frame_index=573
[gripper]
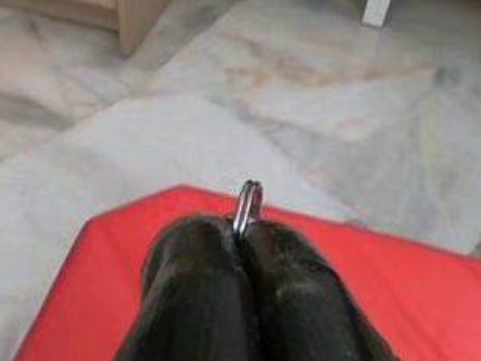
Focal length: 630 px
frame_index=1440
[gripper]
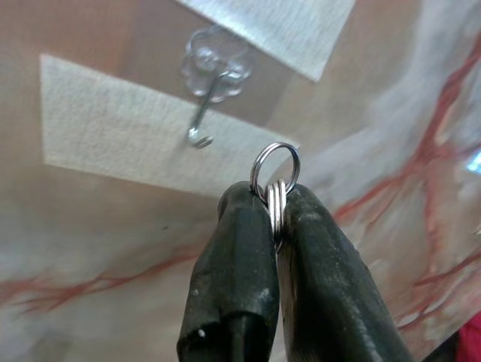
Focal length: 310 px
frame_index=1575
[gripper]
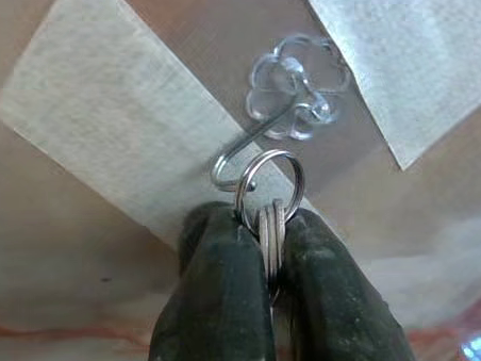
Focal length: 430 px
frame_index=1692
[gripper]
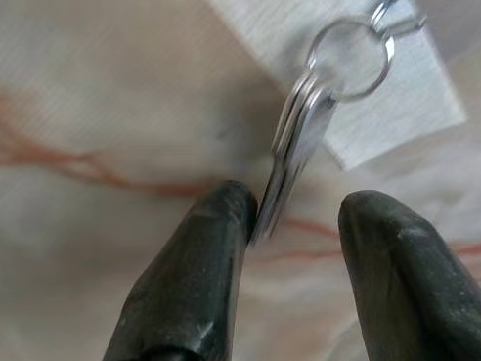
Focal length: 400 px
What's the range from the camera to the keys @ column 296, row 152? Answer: ~102 millimetres
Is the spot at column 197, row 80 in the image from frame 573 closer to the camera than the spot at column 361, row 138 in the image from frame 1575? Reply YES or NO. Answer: NO
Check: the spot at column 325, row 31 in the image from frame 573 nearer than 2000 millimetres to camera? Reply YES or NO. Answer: YES
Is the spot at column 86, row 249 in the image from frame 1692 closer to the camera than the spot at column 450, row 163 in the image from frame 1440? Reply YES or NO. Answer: YES
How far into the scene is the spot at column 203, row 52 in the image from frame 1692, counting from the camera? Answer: ~88 millimetres
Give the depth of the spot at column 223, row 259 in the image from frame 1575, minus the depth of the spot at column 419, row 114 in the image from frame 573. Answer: -938 millimetres
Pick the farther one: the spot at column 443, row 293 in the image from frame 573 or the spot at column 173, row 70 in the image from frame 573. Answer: the spot at column 173, row 70 in the image from frame 573
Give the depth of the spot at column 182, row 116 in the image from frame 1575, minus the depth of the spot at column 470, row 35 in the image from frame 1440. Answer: -41 millimetres
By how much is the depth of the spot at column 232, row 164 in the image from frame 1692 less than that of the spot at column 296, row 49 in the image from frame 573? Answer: 994 millimetres
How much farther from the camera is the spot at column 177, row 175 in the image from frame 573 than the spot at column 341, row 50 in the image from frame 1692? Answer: 796 millimetres
